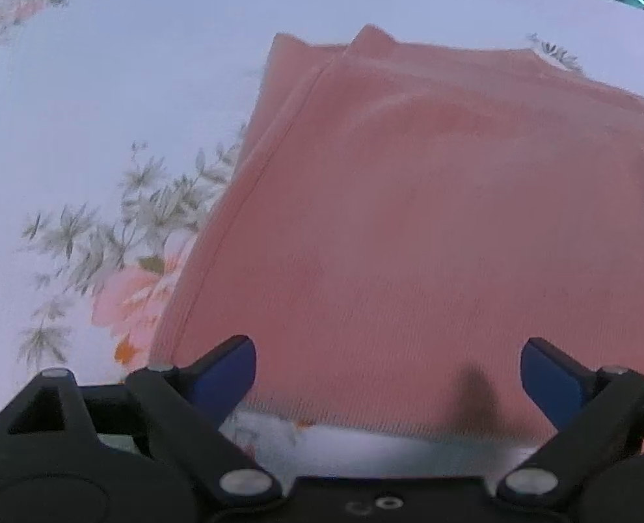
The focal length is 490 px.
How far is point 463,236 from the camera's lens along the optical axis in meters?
0.220

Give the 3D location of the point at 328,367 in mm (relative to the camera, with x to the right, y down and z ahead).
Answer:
(2, 40, 180)

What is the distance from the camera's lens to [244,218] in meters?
0.219

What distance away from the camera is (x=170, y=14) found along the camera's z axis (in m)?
0.346

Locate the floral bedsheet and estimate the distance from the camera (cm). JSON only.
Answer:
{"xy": [77, 61], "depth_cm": 30.6}

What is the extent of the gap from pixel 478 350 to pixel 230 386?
10.5cm

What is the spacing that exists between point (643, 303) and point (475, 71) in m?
0.197

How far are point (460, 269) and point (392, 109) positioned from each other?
116 mm

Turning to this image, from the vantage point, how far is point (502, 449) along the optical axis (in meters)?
0.162

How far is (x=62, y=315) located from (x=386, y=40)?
0.270 m

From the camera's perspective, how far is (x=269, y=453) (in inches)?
6.43

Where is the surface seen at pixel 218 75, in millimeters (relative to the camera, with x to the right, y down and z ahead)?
(-71, -120, 297)

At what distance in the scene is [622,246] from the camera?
22.1 centimetres

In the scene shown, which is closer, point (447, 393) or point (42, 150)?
point (447, 393)

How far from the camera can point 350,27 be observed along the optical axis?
1.113 feet

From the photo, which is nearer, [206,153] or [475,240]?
[475,240]

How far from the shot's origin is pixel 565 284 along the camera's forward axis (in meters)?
0.206
